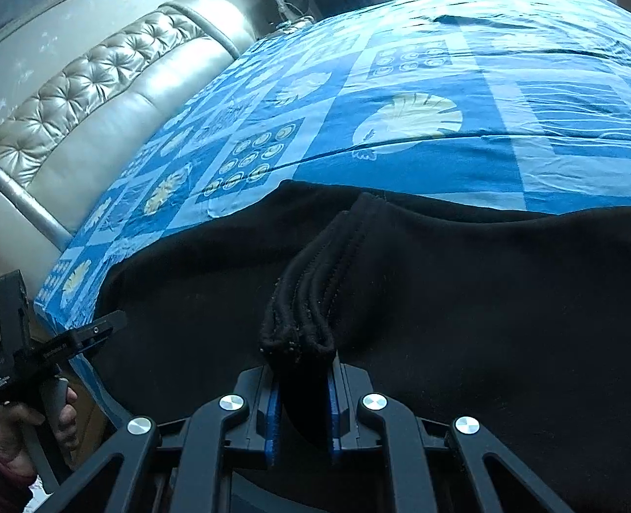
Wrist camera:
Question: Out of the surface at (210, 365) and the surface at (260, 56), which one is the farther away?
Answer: The surface at (260, 56).

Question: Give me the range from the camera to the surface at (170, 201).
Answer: 49.5 centimetres.

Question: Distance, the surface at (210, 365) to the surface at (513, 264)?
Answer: 21.3 centimetres.

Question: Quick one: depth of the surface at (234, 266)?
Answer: 26.4 centimetres.

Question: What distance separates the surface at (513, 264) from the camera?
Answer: 13.3 centimetres.

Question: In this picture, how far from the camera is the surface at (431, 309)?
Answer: 13.9 centimetres.

